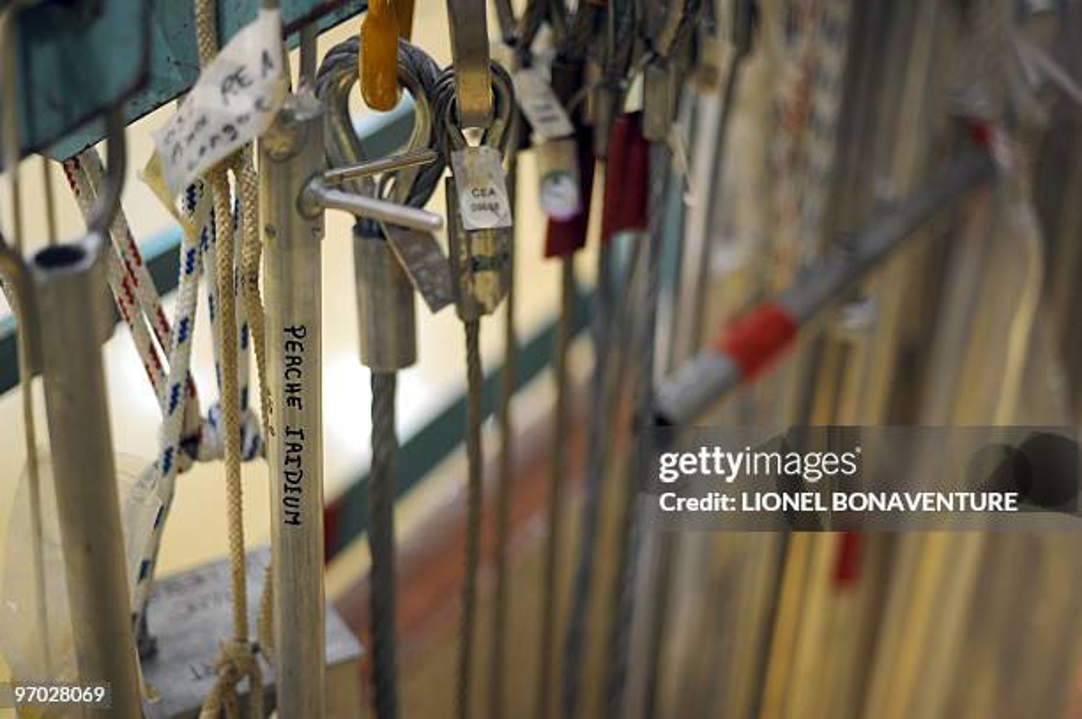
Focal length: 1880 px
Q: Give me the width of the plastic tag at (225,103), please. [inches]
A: Roughly 1.9 inches
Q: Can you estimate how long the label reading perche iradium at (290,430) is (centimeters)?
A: Roughly 13.2 centimeters
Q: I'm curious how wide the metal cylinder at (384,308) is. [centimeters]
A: Roughly 3.8 centimeters
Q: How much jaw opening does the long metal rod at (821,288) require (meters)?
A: Roughly 0.038 meters
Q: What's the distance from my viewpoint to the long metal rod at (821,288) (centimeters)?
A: Roughly 184.3 centimeters
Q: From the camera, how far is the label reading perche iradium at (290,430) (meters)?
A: Roughly 1.236 meters
